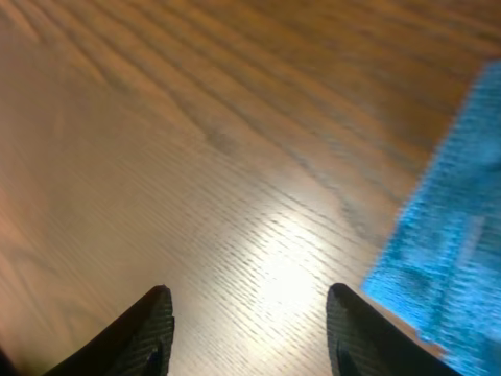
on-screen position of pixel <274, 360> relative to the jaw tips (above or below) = Below.
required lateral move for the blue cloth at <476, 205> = Right.
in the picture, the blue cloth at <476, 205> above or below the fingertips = Above.
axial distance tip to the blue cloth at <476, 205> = 3.0 cm.
